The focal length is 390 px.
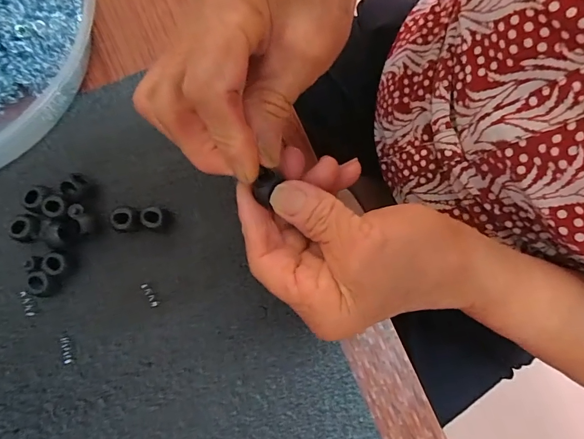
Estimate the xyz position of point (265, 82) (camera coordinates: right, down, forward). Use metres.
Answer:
(-0.012, -0.061, 0.173)

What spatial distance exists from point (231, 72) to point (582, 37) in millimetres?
176

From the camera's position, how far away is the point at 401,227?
0.17 metres

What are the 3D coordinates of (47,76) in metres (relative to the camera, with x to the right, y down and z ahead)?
(-0.164, -0.096, 0.260)

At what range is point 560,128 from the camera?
214 mm

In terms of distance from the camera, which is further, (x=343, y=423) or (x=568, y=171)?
(x=343, y=423)

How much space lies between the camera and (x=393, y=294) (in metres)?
0.17

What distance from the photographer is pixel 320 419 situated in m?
0.24

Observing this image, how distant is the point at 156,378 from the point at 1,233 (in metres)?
0.14

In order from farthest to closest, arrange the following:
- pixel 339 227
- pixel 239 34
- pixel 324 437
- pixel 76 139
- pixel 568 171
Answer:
1. pixel 76 139
2. pixel 324 437
3. pixel 568 171
4. pixel 339 227
5. pixel 239 34

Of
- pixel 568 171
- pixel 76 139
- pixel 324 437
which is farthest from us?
pixel 76 139

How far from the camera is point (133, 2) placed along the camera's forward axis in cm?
29.2

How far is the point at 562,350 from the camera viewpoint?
219 millimetres

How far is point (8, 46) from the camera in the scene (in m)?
0.25

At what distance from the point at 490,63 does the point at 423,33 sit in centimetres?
10.2

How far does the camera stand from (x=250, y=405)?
23.9cm

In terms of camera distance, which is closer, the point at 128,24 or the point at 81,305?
the point at 81,305

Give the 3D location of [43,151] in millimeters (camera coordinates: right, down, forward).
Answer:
(-167, -46, 261)

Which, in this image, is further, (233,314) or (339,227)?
(233,314)

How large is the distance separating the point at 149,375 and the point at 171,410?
2.5 centimetres

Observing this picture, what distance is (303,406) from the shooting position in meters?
0.24

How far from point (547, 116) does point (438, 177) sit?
0.10 m

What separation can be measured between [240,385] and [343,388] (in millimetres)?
64
